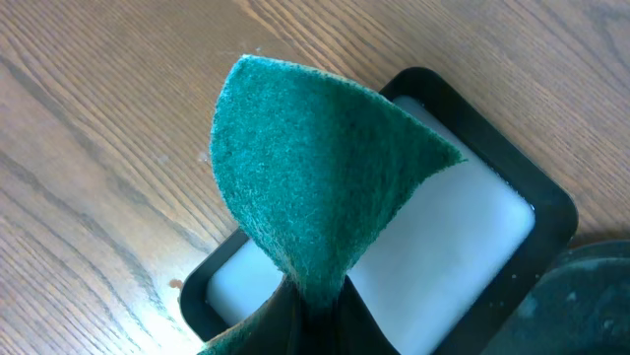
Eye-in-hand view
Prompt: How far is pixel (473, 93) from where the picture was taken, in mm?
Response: Estimated at 304 mm.

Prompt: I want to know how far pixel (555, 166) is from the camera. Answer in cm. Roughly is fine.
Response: Pixel (555, 166) sits about 30 cm away.

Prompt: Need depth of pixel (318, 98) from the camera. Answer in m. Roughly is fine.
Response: That's 0.08 m.

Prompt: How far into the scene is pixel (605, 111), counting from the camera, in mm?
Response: The camera is 310 mm from pixel (605, 111).

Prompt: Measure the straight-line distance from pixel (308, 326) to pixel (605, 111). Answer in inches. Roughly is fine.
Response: I'd say 15 in.

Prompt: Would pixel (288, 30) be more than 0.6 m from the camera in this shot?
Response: no

